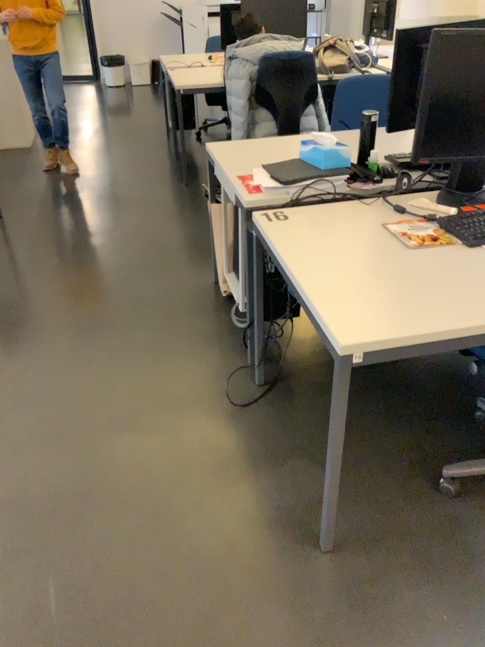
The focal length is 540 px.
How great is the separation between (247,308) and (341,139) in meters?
0.81

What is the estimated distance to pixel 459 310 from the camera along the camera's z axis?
1.27 meters

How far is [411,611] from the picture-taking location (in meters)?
1.40

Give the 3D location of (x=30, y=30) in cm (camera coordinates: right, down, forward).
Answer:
(-160, -217, 412)

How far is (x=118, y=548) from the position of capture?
1.57 metres

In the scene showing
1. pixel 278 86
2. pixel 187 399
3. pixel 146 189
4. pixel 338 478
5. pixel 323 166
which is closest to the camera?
pixel 338 478

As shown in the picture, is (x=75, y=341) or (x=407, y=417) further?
(x=75, y=341)

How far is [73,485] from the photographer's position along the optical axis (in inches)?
69.7

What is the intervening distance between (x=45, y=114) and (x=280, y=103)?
6.53 ft

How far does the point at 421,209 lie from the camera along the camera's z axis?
1.79 meters

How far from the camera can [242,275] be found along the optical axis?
2098 millimetres

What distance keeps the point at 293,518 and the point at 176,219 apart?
247cm

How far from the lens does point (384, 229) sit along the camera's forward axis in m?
1.66

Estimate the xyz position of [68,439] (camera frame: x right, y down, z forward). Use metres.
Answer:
(-0.62, 0.44, 1.96)

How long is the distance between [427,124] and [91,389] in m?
1.57

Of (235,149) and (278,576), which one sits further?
(235,149)

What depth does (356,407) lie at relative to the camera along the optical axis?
2080 mm

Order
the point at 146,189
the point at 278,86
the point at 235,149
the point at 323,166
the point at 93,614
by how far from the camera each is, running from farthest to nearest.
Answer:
the point at 146,189
the point at 278,86
the point at 235,149
the point at 323,166
the point at 93,614

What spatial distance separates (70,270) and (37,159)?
2388 mm

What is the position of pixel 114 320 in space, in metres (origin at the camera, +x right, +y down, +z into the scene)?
(-0.62, 0.02, 2.64)

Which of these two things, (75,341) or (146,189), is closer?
(75,341)

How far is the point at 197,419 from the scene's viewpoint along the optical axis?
2.03 metres

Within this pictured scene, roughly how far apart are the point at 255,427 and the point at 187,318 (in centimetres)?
82
